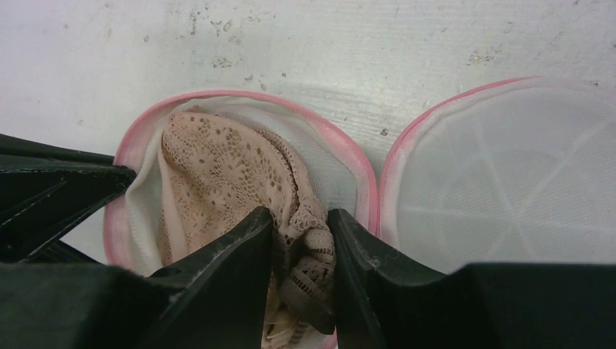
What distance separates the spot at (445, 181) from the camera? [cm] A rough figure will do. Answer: 21
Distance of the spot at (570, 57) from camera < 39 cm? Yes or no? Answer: yes
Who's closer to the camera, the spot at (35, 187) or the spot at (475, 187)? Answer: spot at (35, 187)
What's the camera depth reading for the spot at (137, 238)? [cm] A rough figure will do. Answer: 19
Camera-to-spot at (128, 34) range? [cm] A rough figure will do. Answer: 33
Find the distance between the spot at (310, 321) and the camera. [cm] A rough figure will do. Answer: 12
